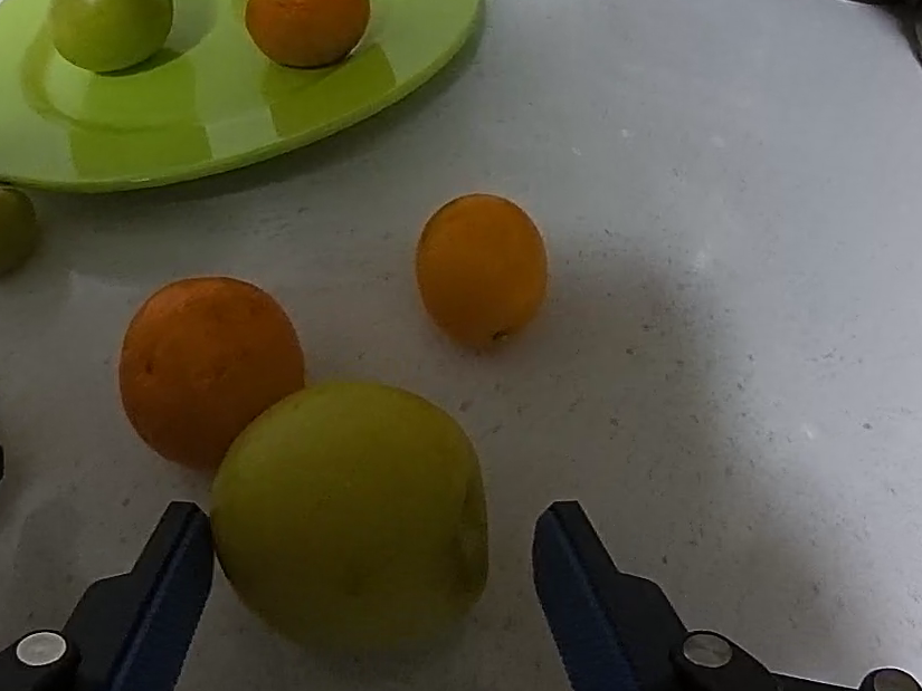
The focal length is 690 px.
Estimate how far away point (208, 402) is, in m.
0.129
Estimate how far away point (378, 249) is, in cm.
18.9
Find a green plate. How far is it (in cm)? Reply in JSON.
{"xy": [205, 107], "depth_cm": 22.2}
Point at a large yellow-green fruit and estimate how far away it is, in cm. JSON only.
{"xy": [348, 500], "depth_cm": 10.0}
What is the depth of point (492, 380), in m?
0.163
